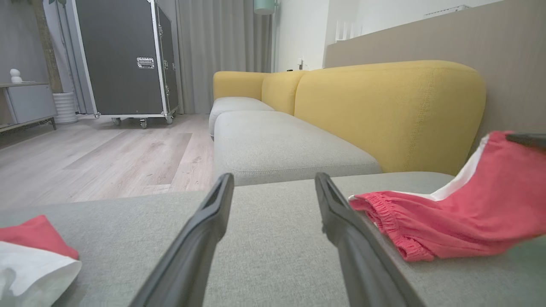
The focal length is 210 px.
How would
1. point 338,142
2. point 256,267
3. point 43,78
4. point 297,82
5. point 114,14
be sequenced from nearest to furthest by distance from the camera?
point 256,267 < point 338,142 < point 297,82 < point 114,14 < point 43,78

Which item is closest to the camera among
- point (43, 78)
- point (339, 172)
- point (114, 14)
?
point (339, 172)

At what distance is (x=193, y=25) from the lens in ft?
9.960

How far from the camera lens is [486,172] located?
1.000 ft

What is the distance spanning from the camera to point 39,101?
75.25 inches

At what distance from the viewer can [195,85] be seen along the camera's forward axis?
3.318 m

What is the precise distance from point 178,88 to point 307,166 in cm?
329.0

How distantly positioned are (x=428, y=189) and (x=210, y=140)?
6.116ft

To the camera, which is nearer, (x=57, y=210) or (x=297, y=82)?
(x=57, y=210)

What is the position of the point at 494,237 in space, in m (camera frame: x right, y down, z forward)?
(0.264, 0.089, 0.234)

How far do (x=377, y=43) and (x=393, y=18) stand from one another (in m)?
0.426

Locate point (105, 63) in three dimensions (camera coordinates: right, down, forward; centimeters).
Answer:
(-167.4, -99.4, 201.8)

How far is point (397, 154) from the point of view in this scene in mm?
725

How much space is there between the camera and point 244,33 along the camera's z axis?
3.265m

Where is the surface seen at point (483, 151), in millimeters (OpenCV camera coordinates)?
(341, -19, 323)

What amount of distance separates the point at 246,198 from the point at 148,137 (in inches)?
80.51

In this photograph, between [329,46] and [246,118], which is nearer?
[246,118]

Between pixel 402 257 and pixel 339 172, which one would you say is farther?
pixel 339 172

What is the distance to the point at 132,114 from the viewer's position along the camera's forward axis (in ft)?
7.343

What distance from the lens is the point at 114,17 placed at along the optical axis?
1.903 metres

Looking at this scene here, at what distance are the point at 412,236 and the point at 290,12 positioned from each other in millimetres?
3004

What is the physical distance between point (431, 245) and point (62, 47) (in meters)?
4.121

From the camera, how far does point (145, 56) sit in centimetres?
209.1
